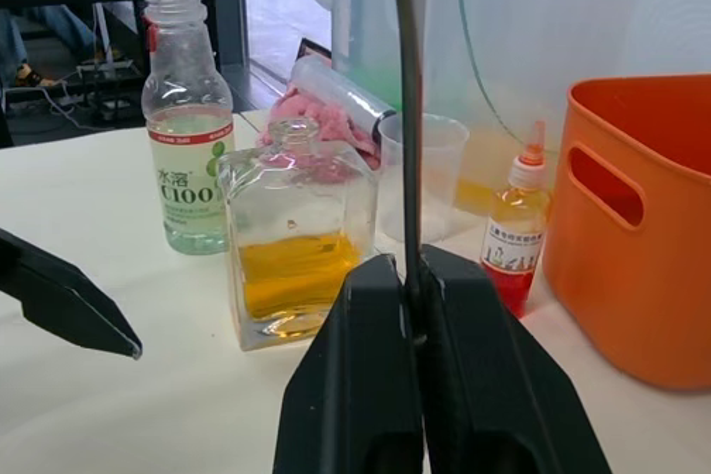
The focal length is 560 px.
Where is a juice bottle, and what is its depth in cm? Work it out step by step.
Location: (191, 161)
Edge pixels: (145, 125), (233, 118)
Apparent size = √((233 − 145)² + (125 − 118)²) = 88 px
Actual size ≈ 6.2 cm
Depth = focal length × actual size / apparent size = 560 × 6.2 / 88 = 39.5 cm
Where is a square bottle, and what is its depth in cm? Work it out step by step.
Location: (295, 254)
Edge pixels: (227, 238), (375, 225)
Apparent size = √((375 − 227)² + (238 − 225)²) = 149 px
Actual size ≈ 9.1 cm
Depth = focal length × actual size / apparent size = 560 × 9.1 / 149 = 34.2 cm
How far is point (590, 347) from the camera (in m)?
0.382
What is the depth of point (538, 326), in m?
0.403
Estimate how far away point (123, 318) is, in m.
0.207
